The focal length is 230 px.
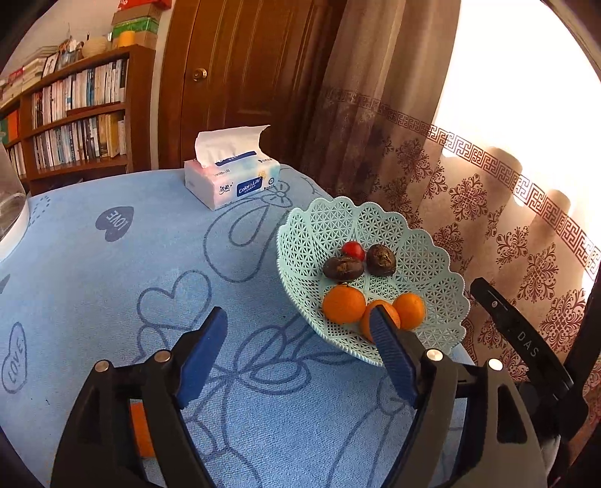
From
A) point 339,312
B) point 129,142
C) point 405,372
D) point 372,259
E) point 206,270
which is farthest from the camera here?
point 129,142

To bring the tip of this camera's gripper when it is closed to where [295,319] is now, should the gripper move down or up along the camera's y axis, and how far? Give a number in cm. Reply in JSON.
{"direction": "down", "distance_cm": 3.1}

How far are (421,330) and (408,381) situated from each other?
0.563 ft

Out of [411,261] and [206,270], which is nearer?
[206,270]

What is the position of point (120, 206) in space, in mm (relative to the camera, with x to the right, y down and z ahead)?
(-261, -60, 261)

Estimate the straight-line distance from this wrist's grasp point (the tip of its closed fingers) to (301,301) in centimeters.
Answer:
4.9

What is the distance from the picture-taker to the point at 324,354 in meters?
0.185

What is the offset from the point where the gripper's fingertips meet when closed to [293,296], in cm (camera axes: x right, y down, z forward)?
(-0.3, 0.0, 3.1)

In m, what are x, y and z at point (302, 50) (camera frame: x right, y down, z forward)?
(0.022, -0.959, 0.817)

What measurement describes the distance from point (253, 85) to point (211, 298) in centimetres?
109.6

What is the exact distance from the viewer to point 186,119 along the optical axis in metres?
0.924

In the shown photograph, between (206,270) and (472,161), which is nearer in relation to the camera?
(206,270)

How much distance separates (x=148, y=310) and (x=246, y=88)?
3.648 ft

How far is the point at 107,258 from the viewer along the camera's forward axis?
0.193m

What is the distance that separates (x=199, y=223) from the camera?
27.1cm

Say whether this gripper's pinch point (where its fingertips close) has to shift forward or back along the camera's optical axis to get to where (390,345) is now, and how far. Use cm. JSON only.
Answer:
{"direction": "back", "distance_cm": 4.8}

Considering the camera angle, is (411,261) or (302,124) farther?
(302,124)

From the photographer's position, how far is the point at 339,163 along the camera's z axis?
2.748ft

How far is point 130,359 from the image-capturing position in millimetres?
133

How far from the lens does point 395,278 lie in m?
0.274

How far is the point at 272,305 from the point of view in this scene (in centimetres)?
21.0

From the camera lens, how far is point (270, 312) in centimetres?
20.4

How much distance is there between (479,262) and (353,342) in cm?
42.5

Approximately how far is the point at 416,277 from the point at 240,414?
245mm

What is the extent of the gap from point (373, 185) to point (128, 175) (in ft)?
2.625

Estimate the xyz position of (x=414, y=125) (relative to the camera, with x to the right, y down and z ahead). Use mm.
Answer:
(413, -435, 665)

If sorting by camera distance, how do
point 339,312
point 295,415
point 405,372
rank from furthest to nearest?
point 339,312
point 295,415
point 405,372
